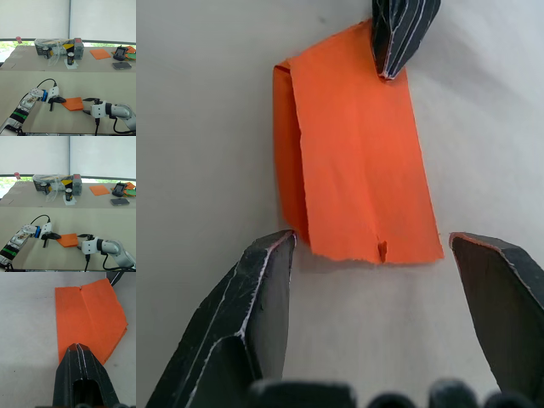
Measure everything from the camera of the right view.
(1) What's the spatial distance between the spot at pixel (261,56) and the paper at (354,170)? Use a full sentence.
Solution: Measured in 3D, the distance from the spot at pixel (261,56) to the paper at (354,170) is 5.3 cm.
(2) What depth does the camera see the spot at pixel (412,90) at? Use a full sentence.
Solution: From the lens, the spot at pixel (412,90) is about 16.2 cm away.
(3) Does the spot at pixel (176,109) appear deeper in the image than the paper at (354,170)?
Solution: No
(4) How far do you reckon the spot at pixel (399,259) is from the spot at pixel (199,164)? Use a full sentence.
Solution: The spot at pixel (399,259) and the spot at pixel (199,164) sit about 7.6 cm from each other.
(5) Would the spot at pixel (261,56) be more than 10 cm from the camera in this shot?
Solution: Yes
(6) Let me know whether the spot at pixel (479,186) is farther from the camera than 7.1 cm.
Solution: Yes
